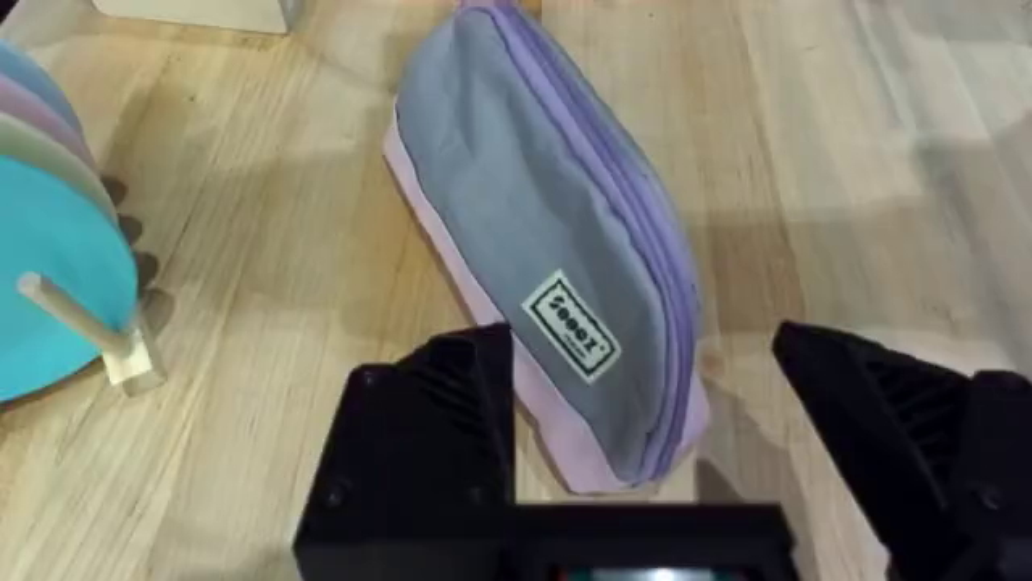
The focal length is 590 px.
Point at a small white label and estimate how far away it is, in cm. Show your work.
Pixel: (557, 309)
Opposite edges: (538, 286), (607, 367)
Span in pixels = sqrt((607 - 538)**2 + (367 - 286)**2) = 106 px
True span ~ 3.9 cm
Distance from the camera = focal length * true span / span in pixels = 590 * 3.9 / 106 = 21.7 cm
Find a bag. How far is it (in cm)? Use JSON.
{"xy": [528, 179], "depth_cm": 21.8}
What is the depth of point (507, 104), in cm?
22.1
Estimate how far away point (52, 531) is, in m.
0.22
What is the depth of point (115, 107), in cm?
31.7
